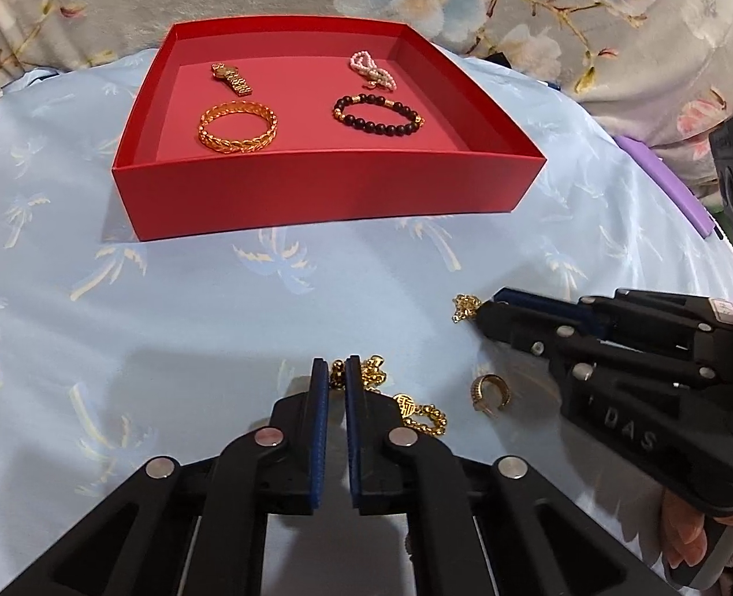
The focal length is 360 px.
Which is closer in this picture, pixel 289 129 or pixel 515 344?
pixel 515 344

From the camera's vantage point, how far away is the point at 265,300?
0.494 ft

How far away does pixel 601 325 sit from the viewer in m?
0.13

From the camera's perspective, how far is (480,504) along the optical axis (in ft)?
0.22

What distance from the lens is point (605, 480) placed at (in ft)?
0.42

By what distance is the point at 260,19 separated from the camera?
24.8cm

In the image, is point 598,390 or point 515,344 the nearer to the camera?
point 598,390

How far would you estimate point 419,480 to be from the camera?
6.6 centimetres

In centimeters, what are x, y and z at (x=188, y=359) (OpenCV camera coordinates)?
(-6.9, 2.5, 12.5)

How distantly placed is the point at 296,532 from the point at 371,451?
0.05 meters

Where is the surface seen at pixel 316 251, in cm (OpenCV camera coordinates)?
(-2.4, -2.3, 17.4)

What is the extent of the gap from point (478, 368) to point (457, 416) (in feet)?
0.09

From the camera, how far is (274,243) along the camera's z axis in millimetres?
171

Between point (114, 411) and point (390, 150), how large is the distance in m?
0.16

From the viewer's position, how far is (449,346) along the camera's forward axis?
15.7cm

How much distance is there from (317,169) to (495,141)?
0.15 m

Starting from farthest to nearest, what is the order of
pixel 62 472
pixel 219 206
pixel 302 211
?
pixel 302 211
pixel 219 206
pixel 62 472

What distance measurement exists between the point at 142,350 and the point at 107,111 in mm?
231

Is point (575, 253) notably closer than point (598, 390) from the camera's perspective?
No

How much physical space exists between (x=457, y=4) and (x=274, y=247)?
1.427 feet

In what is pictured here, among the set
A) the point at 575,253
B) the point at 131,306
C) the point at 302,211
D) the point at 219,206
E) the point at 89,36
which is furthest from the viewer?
the point at 89,36

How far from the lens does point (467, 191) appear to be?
19.8 centimetres

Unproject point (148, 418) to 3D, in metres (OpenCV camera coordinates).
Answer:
(-0.078, 0.046, 0.107)
